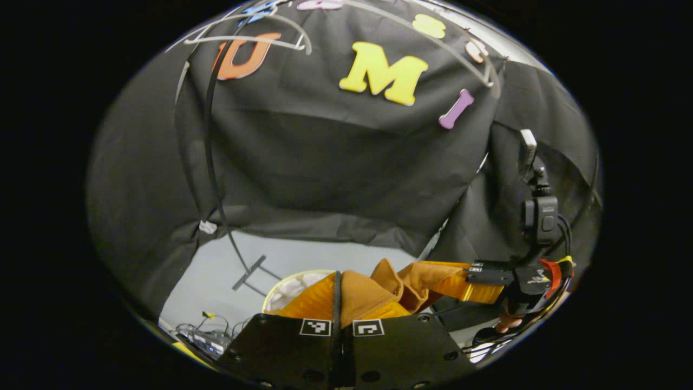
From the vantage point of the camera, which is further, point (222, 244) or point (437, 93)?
point (222, 244)

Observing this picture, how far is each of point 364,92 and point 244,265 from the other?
3.544 ft

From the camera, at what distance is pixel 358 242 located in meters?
1.128

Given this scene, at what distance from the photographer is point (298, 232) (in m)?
1.017

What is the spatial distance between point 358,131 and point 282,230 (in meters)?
0.774

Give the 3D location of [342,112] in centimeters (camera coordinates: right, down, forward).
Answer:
(-1.5, -37.8, 59.9)

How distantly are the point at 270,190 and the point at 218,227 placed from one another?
20.96 inches

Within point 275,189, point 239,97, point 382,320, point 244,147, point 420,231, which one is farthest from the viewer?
point 420,231

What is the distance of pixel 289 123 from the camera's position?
0.591 meters

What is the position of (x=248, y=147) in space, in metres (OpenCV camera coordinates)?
(-0.420, -0.246, 0.633)

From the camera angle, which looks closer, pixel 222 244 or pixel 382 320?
pixel 382 320

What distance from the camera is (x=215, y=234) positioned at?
0.866 metres

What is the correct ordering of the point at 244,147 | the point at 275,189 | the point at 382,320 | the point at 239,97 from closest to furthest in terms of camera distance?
the point at 382,320 < the point at 239,97 < the point at 244,147 < the point at 275,189

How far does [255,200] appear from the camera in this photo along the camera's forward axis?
84.1 centimetres

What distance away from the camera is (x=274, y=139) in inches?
24.76

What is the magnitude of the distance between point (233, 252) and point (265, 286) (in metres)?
0.320

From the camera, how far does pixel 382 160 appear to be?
752 mm

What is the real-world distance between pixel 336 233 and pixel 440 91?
104.7cm

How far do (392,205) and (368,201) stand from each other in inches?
5.16

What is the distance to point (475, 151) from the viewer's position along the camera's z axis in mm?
673

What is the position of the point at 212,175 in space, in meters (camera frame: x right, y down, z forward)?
(-0.367, -0.069, 0.367)

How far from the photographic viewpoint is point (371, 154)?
0.726m
